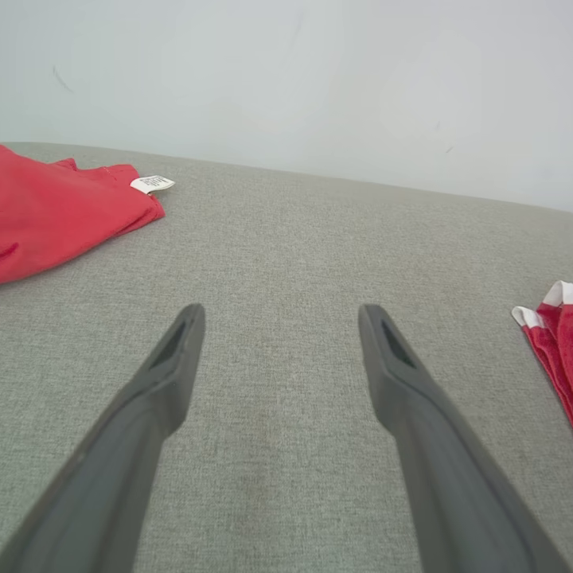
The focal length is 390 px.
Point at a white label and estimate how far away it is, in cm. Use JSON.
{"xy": [152, 184], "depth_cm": 33.2}
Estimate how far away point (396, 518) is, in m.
0.18
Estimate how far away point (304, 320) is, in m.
0.25
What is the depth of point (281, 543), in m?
0.17
